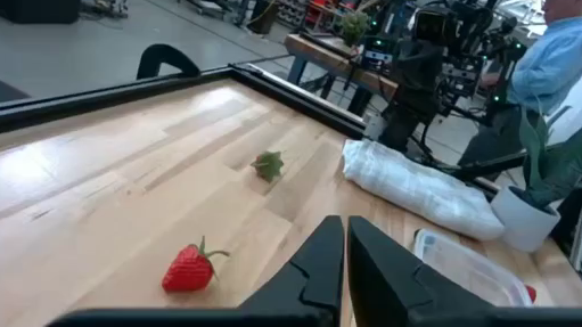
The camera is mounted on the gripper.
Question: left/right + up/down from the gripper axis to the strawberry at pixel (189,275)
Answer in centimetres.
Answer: Move the gripper 10.5cm to the left and 10.9cm down.

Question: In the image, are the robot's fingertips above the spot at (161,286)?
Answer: Yes.

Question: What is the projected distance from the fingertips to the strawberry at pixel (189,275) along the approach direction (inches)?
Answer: Roughly 5.2in ahead of the tips.

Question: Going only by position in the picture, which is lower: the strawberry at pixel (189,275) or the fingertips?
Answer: In the picture, the strawberry at pixel (189,275) appears lower than the fingertips.

